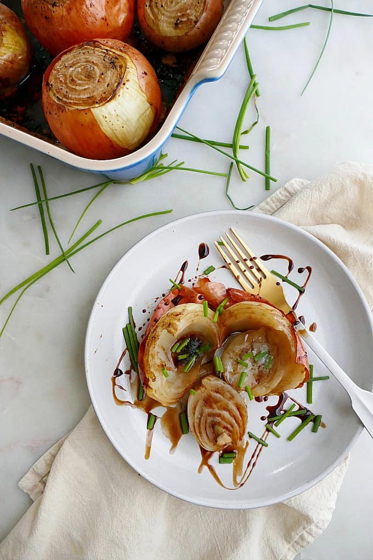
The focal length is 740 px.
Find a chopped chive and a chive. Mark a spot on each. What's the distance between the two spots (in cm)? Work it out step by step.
Chopped chive: at (267, 157), depth: about 59.2 cm
Chive: at (229, 156), depth: about 57.7 cm
Difference across the image: about 3.2 cm
Depth difference = 59.2 - 57.7 = 1.5 cm
Straight-line distance = sqrt(difference across the image^2 + depth difference^2) = sqrt(3.2^2 + 1.5^2) = 3.5 cm
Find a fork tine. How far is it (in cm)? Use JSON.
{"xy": [252, 255], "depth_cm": 56.7}
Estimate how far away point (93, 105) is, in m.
0.50
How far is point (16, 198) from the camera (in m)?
0.60
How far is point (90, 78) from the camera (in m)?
0.50
